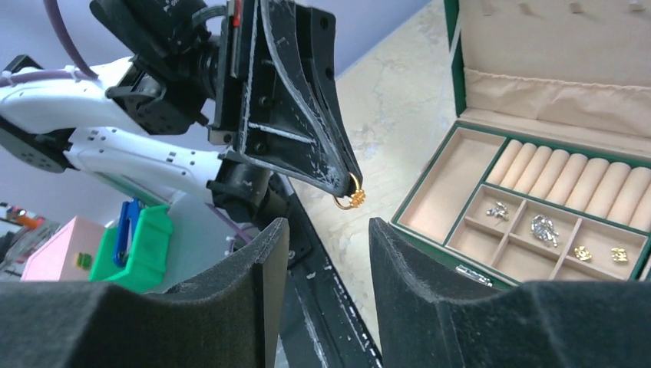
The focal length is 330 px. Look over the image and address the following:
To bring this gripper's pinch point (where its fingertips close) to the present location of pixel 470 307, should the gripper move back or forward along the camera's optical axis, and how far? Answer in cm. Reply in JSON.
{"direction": "back", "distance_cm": 10.7}

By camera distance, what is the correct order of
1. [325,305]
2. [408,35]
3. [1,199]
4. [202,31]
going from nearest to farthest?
[202,31], [325,305], [408,35], [1,199]

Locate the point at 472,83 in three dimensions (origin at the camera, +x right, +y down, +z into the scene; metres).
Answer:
(0.168, -0.127, 0.396)

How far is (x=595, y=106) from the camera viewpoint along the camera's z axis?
31.6 centimetres

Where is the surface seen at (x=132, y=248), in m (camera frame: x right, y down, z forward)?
(-0.368, 0.109, 0.610)

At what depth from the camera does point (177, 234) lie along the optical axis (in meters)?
0.70

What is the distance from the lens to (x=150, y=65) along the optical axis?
0.26 metres

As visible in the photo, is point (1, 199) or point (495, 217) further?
point (1, 199)

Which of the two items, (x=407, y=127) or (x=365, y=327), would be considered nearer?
(x=365, y=327)

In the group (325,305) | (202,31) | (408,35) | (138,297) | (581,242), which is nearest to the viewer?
(138,297)

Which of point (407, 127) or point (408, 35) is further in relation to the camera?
point (408, 35)

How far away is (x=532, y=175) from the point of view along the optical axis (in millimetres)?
345

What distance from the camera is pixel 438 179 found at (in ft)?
1.37

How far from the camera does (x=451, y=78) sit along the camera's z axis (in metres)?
0.40

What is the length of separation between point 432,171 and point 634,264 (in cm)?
20.5

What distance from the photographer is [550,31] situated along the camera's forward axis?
0.30m

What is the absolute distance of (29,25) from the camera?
20.21 inches

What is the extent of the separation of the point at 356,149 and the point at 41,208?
0.76m

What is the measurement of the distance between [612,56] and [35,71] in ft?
1.86

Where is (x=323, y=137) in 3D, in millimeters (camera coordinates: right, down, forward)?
(-5, -29, 185)

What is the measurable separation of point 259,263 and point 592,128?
38.4 cm

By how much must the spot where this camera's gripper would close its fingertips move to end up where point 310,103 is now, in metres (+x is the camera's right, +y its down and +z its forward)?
(-0.011, -0.065, 0.041)

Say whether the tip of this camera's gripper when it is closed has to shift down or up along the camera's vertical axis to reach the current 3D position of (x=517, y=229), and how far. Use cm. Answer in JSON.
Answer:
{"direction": "down", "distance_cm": 2.6}

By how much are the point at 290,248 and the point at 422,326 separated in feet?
1.56

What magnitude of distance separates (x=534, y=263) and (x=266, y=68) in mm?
296

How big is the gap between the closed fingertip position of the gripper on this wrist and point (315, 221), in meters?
0.39

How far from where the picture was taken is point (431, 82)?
566 millimetres
